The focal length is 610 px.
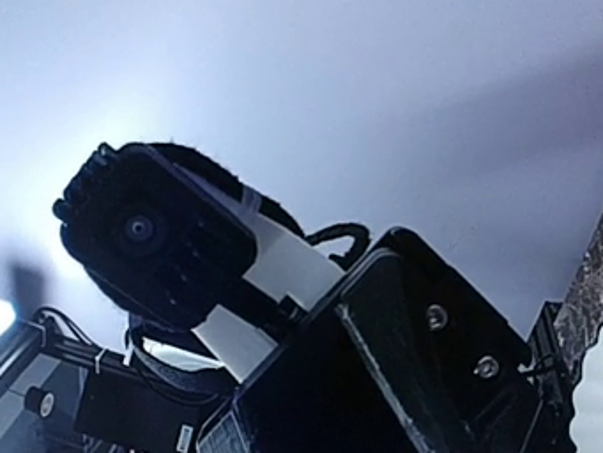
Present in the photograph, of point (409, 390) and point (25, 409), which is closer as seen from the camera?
point (409, 390)

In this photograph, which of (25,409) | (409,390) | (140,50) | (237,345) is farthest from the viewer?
(25,409)

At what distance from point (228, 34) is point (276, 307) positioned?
568 mm

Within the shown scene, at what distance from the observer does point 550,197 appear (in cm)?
68.1

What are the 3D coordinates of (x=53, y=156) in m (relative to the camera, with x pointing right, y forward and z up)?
(-0.350, 0.808, 0.102)

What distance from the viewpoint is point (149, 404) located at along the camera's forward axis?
1.03 metres

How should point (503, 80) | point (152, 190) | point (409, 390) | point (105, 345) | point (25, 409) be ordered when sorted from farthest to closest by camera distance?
point (25, 409), point (105, 345), point (503, 80), point (152, 190), point (409, 390)

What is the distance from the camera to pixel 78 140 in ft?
2.60

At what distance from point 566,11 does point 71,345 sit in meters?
0.86

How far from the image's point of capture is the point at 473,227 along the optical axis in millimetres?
720

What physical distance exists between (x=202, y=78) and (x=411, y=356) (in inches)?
25.25

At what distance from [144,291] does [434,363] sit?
0.277 feet

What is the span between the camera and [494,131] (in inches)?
26.42

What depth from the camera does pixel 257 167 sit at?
2.464ft

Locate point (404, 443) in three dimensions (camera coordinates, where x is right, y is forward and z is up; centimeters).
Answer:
(3.1, 17.8, -6.7)

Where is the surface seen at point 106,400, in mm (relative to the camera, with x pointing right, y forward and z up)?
(-358, 1032, -307)

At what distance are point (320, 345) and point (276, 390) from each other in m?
0.02

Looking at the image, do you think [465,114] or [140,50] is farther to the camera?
[140,50]

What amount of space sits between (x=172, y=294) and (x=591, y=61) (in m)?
0.61

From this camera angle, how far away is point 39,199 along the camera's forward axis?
839mm

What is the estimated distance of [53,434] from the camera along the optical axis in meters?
4.18

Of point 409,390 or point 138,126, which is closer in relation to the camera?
point 409,390

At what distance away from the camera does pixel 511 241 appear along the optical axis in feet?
2.34
